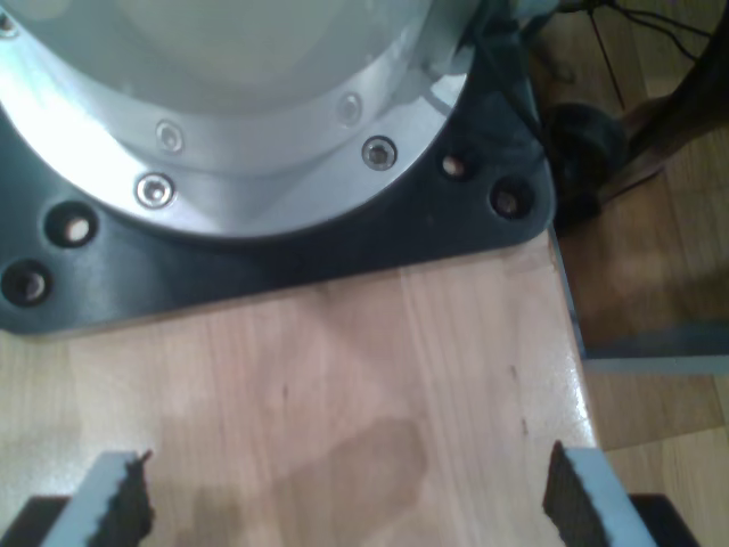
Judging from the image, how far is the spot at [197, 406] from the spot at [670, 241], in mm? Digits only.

969

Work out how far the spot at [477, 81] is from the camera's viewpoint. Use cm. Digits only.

16.7

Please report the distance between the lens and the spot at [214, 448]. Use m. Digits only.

0.174

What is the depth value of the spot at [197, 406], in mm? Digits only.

175

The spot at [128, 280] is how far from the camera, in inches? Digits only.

6.7

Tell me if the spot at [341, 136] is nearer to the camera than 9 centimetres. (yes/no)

No.

